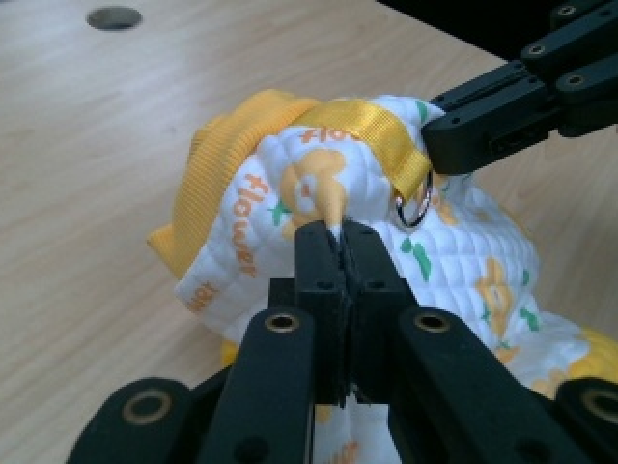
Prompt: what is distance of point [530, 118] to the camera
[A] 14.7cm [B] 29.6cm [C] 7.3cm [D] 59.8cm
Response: [A]

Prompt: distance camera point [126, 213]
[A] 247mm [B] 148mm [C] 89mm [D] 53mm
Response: [A]

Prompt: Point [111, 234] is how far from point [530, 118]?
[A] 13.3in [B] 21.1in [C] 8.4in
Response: [C]

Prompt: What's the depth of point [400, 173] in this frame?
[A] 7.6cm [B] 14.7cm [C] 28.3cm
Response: [B]

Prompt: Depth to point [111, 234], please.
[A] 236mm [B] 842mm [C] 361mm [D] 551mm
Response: [A]

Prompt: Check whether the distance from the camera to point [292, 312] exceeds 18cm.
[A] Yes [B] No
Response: [B]

